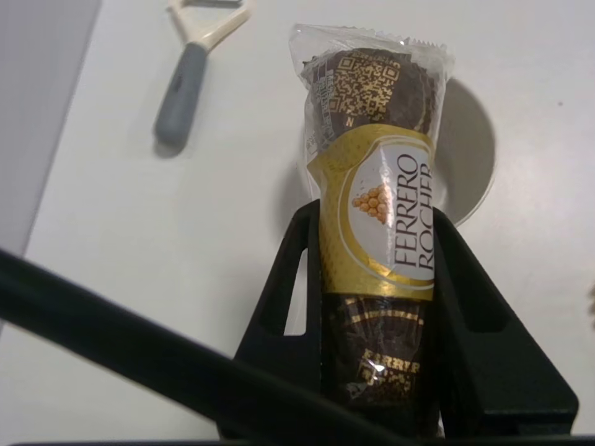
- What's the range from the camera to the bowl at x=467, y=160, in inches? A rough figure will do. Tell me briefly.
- 10 inches, roughly.
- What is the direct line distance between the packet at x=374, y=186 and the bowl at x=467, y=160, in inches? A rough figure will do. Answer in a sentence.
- My estimate is 8 inches.
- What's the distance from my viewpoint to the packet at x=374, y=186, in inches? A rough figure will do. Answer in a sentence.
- It's about 4 inches away.
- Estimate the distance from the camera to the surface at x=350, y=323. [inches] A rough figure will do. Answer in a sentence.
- The camera is 3 inches from the surface at x=350, y=323.
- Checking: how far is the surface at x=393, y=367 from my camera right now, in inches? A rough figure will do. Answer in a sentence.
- I'd estimate 3 inches.
